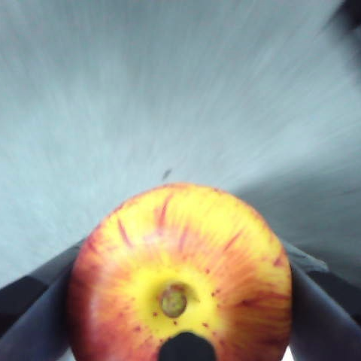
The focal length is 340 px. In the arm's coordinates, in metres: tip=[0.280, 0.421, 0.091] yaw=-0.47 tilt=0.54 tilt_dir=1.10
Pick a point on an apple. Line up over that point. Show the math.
Apple: pixel (178, 274)
Where the gripper would land: (180, 245)
Error right in the image: about 0.000 m
Error up in the image: about -0.006 m
Image right, in the arm's axes = (cos(yaw), sin(yaw)) = (cos(-0.47), sin(-0.47)) = (0.892, -0.453)
Image up, in the arm's axes = (-sin(yaw), cos(yaw)) = (0.453, 0.892)
Move = error right * image right + error up * image up = 0.000 * (0.892, -0.453) + (-0.006) * (0.453, 0.892) = (-0.003, -0.005) m
Target = tip + move = (0.280, 0.421) + (-0.003, -0.005) = (0.277, 0.416) m
Distance to move = sqrt((-0.003)^2 + (-0.005)^2) = 0.006 m
Lined up before the move (within 0.02 m)? 0.006 < 0.02, so yes
